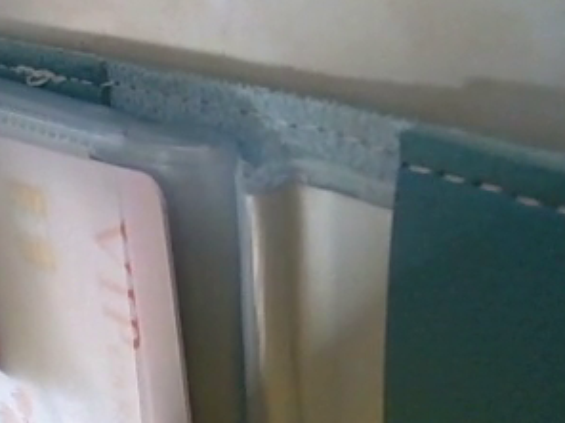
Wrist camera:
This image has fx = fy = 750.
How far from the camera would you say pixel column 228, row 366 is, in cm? 8.5 centimetres
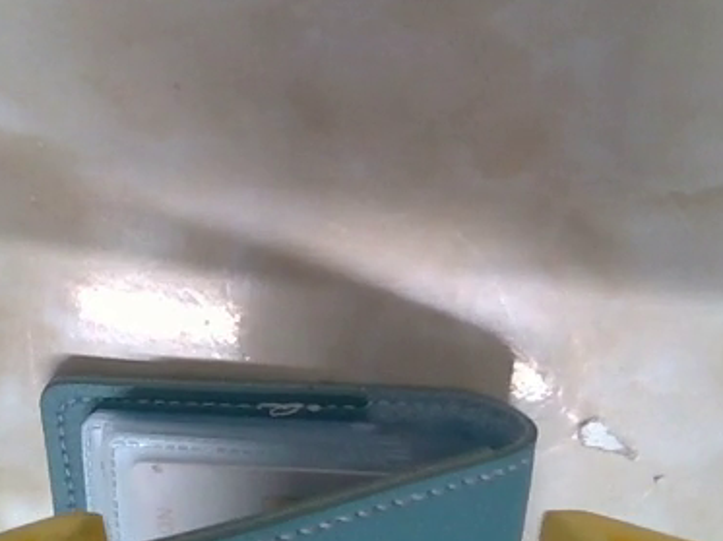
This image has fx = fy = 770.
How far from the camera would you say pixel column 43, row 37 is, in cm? 11.3 centimetres
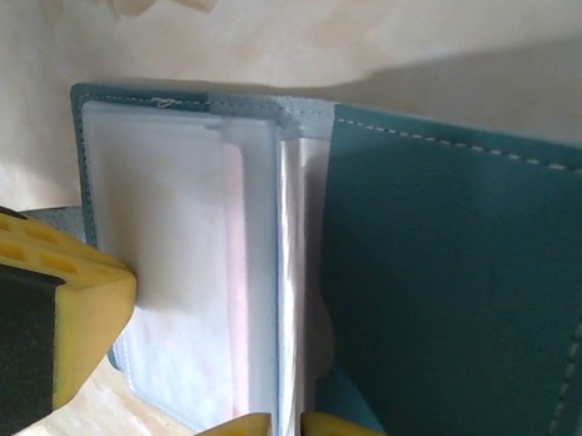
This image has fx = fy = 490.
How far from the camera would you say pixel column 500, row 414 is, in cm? 8.7 centimetres
